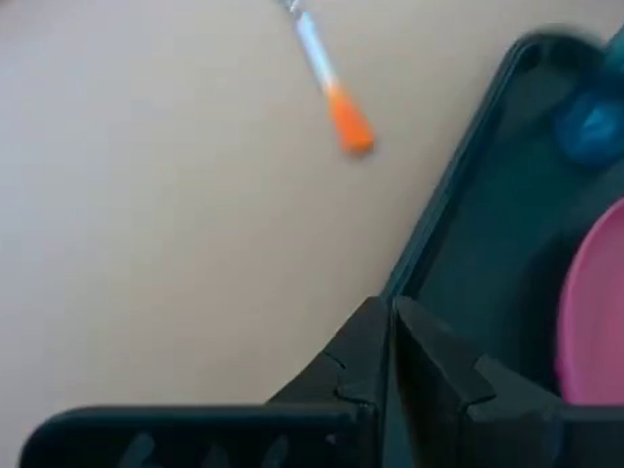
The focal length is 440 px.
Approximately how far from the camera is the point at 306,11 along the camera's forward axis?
329mm

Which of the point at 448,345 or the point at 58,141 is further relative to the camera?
the point at 58,141

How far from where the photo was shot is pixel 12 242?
241 mm

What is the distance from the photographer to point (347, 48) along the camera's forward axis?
32.1cm

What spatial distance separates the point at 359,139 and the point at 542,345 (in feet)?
0.568

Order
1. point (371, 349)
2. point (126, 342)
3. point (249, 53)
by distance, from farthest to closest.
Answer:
1. point (249, 53)
2. point (126, 342)
3. point (371, 349)

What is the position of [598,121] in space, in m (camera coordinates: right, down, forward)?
(0.191, -0.076, 0.276)

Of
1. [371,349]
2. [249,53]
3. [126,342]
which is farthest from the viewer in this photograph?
[249,53]

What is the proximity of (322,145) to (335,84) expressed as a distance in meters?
0.051

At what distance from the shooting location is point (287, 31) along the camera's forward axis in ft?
1.044

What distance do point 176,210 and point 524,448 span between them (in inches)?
9.51

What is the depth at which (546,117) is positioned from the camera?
0.317 meters

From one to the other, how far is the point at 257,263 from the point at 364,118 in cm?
12.6

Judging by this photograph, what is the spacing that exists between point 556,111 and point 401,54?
0.124 metres

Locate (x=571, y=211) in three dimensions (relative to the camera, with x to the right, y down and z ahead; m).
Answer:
(0.181, -0.016, 0.290)

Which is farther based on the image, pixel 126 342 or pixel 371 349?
pixel 126 342

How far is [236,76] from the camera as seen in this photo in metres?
0.298

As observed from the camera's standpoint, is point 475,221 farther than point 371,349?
Yes

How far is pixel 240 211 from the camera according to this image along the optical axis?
0.263 m

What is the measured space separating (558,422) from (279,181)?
0.812 ft

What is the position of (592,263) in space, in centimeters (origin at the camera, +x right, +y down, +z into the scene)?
(17.4, 1.8, 25.7)

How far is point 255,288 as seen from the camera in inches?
9.74

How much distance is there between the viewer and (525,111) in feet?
1.036
